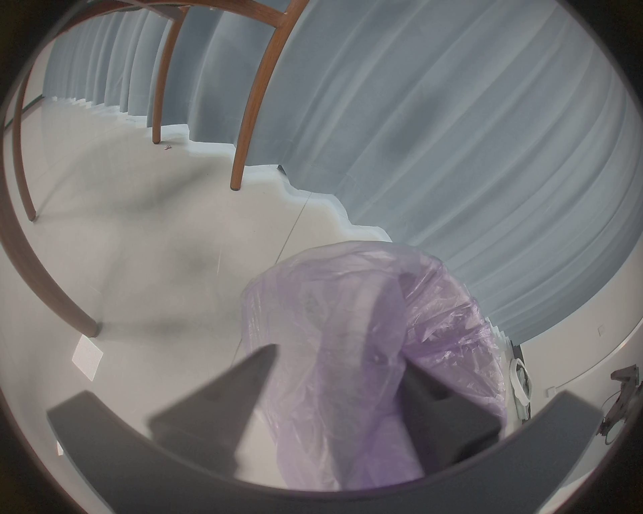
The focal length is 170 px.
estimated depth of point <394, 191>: 18in
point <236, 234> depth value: 13in
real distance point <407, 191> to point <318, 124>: 13in
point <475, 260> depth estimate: 20in
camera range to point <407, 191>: 19in
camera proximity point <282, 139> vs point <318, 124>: point <318, 124>
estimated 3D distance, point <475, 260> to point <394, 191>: 17in
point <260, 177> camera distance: 19in
